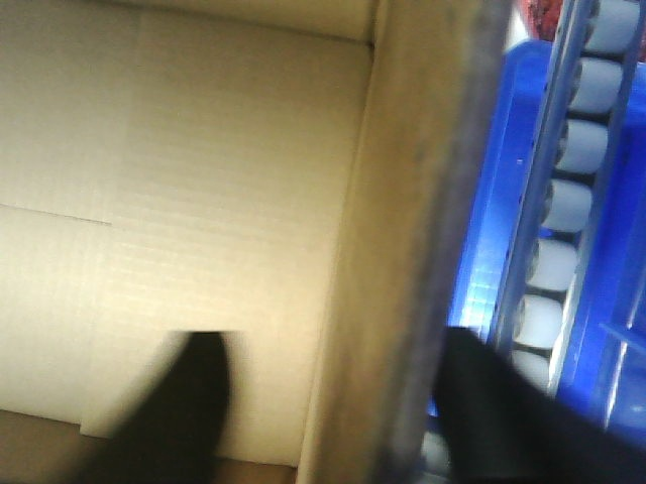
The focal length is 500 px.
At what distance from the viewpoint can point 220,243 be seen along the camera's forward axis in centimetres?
27.9

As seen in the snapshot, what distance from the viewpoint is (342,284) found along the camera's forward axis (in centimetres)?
15.8

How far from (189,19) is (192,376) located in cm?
24.0

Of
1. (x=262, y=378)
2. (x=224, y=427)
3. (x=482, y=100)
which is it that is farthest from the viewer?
(x=262, y=378)

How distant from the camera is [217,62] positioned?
0.276 m

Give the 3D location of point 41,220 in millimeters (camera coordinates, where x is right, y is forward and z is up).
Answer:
(-160, 288, 3)

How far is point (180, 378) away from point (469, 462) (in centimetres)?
5.0

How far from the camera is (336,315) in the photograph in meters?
0.160

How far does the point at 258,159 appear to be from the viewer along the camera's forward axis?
27.6cm

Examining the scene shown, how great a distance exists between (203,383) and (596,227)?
0.253m

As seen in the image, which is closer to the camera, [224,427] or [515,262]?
[224,427]

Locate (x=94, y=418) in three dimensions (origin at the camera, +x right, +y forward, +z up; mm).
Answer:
(-129, 286, -110)

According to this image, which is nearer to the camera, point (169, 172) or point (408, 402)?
point (408, 402)

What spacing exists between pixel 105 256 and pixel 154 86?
0.329 ft

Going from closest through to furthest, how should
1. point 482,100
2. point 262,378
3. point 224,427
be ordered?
point 482,100
point 224,427
point 262,378

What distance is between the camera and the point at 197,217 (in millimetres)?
279

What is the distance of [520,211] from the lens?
10.49 inches

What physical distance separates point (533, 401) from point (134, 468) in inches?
2.36

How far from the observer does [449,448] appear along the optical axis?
90 mm

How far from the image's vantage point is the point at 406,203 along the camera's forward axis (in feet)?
0.222

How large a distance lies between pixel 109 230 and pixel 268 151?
0.101m

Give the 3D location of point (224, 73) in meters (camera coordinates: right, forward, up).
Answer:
(-0.053, 0.276, 0.084)

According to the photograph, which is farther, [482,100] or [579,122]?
[579,122]
